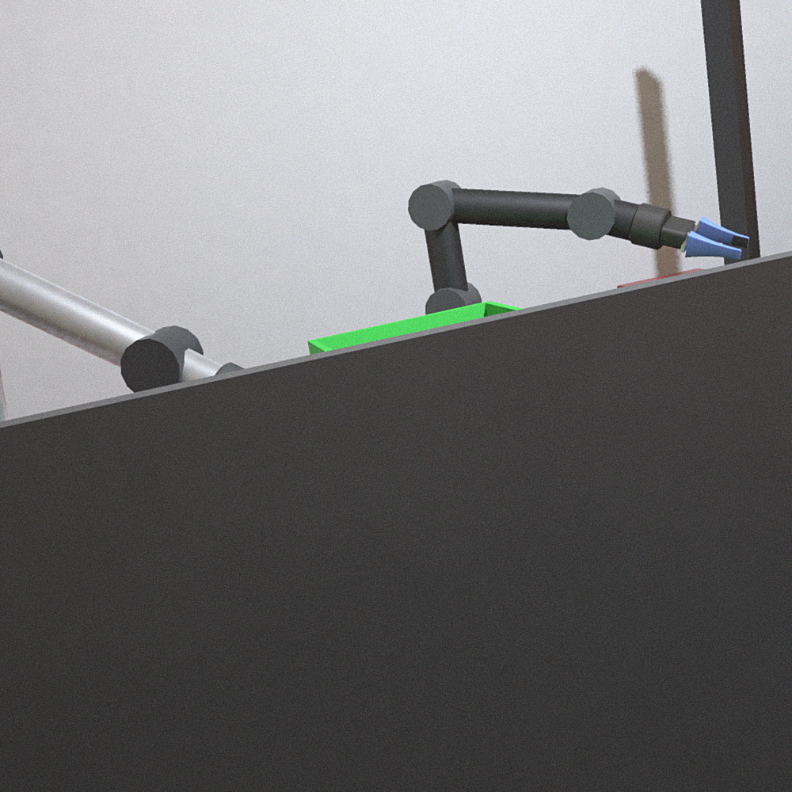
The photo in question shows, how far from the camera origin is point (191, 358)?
1.103 m

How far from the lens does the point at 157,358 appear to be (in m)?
1.085

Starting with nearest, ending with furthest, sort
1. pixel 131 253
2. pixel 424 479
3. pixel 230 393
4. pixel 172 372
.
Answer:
pixel 230 393
pixel 424 479
pixel 172 372
pixel 131 253

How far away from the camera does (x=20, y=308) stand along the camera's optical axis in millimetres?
1095

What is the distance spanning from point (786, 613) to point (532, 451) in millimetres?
264

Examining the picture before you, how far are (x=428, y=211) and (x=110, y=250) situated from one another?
234.0cm

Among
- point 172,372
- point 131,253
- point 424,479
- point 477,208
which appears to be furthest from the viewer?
point 131,253

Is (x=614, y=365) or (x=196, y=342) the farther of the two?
(x=196, y=342)

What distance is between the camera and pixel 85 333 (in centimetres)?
109.6

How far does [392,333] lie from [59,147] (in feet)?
8.340

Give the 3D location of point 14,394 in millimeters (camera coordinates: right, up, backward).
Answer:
(-1470, 8, -3799)

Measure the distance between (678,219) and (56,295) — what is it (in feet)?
3.142

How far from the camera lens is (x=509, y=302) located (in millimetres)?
3764

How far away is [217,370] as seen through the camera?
3.607 feet

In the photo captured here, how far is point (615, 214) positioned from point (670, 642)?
37.70 inches

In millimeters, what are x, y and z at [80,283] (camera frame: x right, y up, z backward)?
(-1187, 425, -3707)

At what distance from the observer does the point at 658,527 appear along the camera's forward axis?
0.732m

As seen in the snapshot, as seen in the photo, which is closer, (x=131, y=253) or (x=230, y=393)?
(x=230, y=393)

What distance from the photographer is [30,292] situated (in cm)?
109.3

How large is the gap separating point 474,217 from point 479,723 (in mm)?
1066

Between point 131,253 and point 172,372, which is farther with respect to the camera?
point 131,253

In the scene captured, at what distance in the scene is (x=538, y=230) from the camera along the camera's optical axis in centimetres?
370.4

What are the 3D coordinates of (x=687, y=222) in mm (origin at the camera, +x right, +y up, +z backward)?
(459, 273, -1550)
